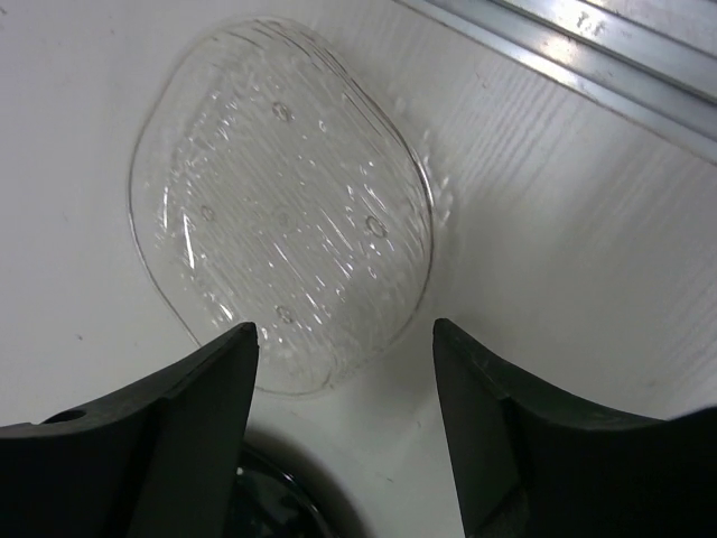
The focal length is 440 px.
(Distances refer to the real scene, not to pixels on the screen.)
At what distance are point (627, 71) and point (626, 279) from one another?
64 millimetres

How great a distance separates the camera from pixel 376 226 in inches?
6.98

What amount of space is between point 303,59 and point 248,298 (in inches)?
4.40

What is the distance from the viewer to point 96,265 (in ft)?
0.887

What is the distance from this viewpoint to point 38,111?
10.21 inches

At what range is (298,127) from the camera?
182mm

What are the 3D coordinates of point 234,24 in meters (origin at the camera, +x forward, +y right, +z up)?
(0.184, -0.053, 0.104)

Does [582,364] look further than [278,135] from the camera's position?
No

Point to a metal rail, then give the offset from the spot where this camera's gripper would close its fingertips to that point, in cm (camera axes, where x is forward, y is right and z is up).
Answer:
(583,57), offset (-1.5, 7.3, 8.5)

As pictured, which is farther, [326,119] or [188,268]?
[188,268]

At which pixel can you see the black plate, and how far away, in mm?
(269, 509), 221 mm

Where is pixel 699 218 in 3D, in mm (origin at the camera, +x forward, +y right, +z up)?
(129, 100, 16)

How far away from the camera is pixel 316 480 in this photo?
0.752 feet

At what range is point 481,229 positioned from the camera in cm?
15.9

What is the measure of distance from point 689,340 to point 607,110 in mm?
76

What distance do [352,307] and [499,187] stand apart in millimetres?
79

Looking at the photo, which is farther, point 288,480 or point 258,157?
point 288,480

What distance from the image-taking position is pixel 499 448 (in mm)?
77

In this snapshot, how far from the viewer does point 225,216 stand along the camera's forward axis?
212mm
